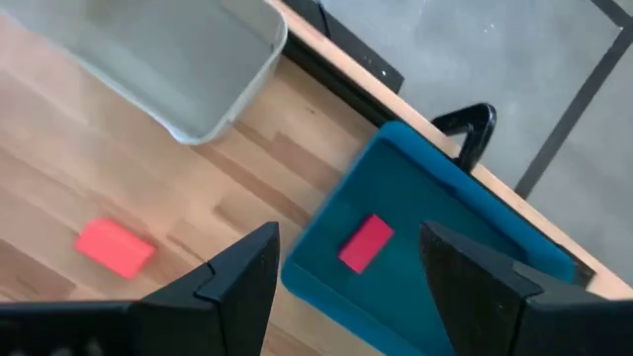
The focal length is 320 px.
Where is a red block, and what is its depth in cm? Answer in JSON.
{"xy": [106, 242], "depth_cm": 30.0}
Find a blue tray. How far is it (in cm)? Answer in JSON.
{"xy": [406, 184], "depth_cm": 37.2}
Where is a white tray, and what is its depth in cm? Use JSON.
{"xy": [183, 53], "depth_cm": 33.5}
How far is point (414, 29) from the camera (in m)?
1.273
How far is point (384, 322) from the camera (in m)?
0.374
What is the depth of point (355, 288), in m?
0.367
